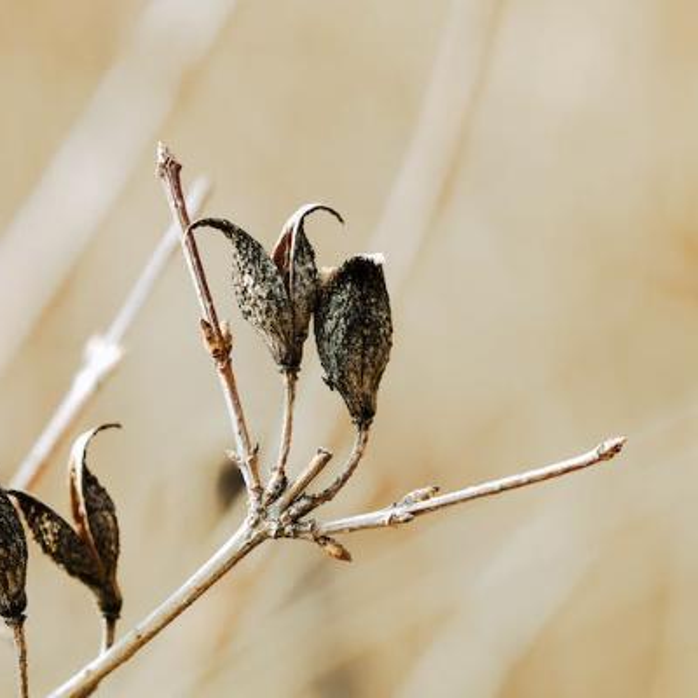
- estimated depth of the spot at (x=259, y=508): 5.7 inches.
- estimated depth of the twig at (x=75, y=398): 7.5 inches.
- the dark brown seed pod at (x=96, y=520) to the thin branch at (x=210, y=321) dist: 0.8 inches.
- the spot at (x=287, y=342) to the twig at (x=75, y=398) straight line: 1.8 inches.
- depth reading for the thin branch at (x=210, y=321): 5.9 inches.
